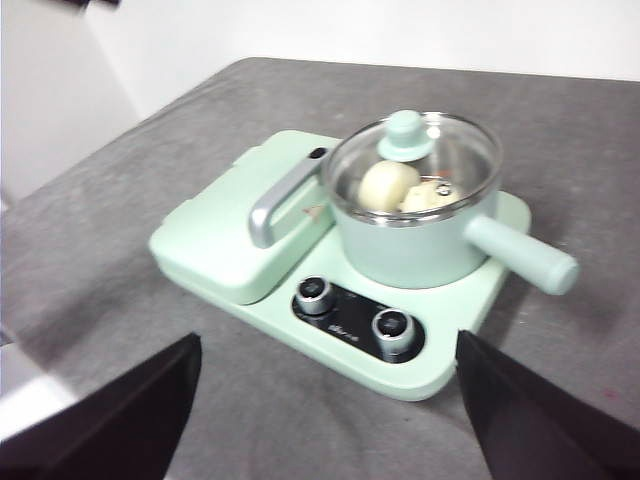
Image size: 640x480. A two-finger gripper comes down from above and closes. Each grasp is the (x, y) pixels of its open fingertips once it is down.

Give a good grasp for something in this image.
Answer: [[363, 340], [427, 331]]

